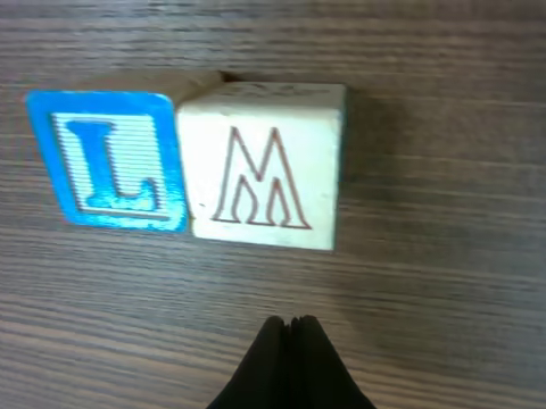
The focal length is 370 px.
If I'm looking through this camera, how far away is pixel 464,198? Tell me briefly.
Pixel 464,198 appears at a camera distance of 9.4 centimetres.
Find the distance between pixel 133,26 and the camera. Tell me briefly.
Pixel 133,26 lies at roughly 9.3 centimetres from the camera.
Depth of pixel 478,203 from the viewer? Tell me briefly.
From the lens, pixel 478,203 is about 9.4 centimetres away.
